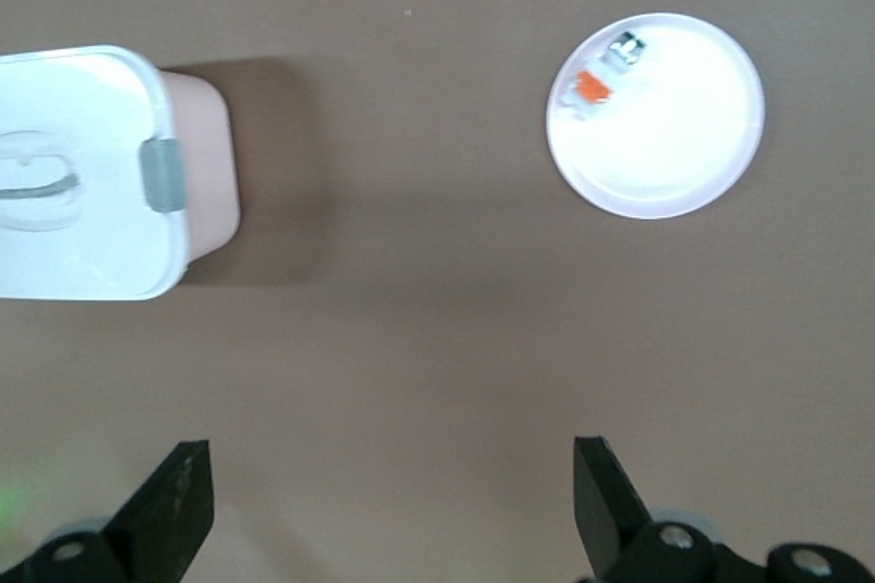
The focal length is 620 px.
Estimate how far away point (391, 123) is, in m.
0.643
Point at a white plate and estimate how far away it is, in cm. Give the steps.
Position in the image: (675, 135)
Endpoints: (547, 115), (763, 115)
Span in pixels = 763 - 547 = 216 px
True span: about 18.8 cm
Distance from the camera = focal length * true span / span in pixels = 620 * 18.8 / 216 = 54.0 cm
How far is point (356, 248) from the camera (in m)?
0.680
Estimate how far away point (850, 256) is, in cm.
54.6
